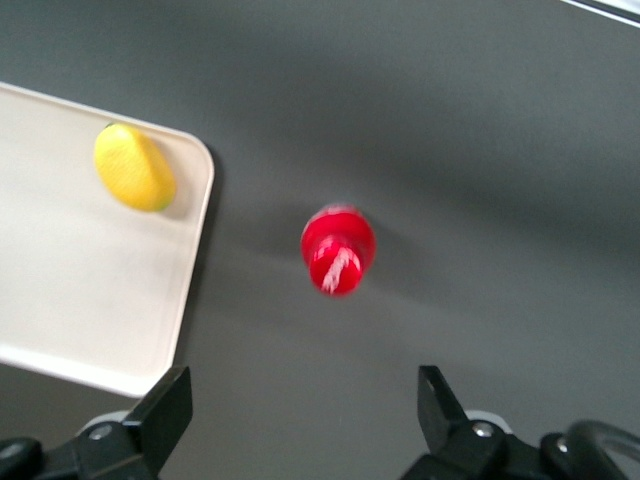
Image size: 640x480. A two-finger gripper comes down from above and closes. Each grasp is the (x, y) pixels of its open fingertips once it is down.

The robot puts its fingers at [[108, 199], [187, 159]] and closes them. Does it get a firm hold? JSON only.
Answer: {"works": true}

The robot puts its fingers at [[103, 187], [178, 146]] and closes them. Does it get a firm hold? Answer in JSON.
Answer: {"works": true}

